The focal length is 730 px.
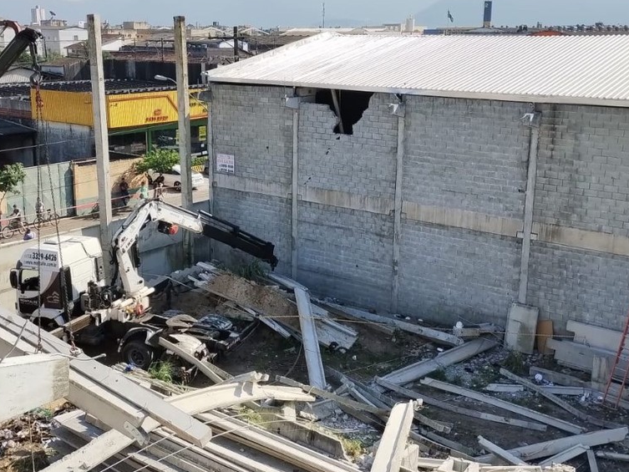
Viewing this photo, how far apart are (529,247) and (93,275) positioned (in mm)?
10145

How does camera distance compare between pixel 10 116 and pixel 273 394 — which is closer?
pixel 273 394

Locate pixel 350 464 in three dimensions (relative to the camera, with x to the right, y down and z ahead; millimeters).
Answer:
(468, 3000, 9607)

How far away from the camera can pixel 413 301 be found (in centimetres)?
1896

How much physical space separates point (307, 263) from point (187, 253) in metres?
4.39

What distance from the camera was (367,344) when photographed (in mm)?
17458

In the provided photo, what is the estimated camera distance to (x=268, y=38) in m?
62.3

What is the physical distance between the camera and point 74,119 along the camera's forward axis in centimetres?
3167

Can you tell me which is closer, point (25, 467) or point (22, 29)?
point (25, 467)

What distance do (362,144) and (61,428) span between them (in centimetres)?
1080

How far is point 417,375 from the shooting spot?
15.5 metres

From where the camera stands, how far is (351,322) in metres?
18.0

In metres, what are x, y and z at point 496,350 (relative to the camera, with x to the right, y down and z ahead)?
(4.26, 2.68, 17.28)

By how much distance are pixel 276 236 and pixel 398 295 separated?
412 cm

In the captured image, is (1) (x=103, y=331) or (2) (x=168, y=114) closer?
(1) (x=103, y=331)

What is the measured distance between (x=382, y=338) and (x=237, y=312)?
3.62 metres

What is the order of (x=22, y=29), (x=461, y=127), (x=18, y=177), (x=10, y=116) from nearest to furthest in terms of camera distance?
(x=22, y=29), (x=461, y=127), (x=18, y=177), (x=10, y=116)

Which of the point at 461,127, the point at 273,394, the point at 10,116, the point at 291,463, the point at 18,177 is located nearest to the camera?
the point at 291,463

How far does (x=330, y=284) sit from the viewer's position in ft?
66.5

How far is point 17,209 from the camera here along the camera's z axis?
25133 millimetres

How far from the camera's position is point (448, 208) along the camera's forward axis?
17957 mm

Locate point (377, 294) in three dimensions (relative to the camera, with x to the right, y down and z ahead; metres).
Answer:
(1.69, 1.56, 19.54)

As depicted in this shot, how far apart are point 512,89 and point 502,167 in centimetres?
179
